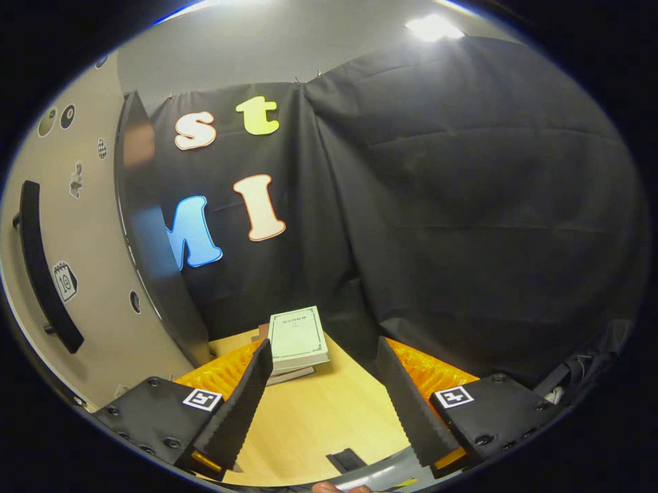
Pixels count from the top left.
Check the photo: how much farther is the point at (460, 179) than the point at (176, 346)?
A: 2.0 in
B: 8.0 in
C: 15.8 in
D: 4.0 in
B

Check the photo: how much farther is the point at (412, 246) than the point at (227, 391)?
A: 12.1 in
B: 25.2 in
B

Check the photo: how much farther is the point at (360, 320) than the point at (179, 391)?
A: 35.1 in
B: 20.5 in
A

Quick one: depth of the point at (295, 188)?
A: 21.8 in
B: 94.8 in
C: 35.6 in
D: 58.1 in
C

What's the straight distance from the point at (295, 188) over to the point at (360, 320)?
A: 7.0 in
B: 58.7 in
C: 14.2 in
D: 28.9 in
D

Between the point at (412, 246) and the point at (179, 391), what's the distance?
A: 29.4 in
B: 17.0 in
A

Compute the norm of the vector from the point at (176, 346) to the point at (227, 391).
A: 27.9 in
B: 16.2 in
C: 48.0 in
B

